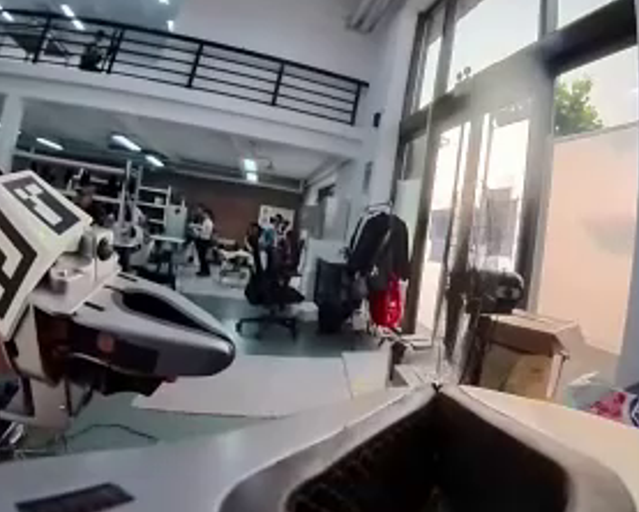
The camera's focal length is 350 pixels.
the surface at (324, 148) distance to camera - 524 cm.
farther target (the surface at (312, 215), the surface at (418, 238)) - The surface at (312, 215).
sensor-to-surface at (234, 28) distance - 486 cm.
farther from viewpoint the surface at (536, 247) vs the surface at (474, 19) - The surface at (474, 19).
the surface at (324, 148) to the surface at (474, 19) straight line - 289 cm.
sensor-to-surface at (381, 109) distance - 442 cm.
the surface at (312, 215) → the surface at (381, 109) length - 212 cm.
